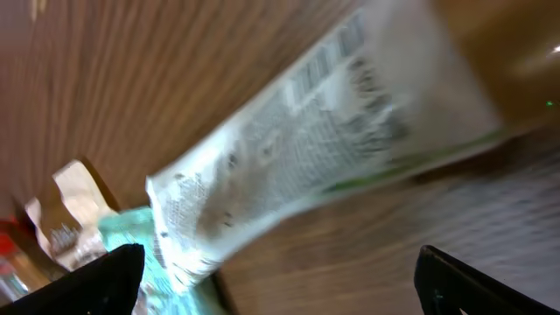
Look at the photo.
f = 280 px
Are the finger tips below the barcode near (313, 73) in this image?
yes
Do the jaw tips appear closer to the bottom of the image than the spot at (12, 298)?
no
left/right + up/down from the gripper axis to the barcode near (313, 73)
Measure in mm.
right: 14 mm; up: 55 mm
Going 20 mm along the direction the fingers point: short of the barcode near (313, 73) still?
yes
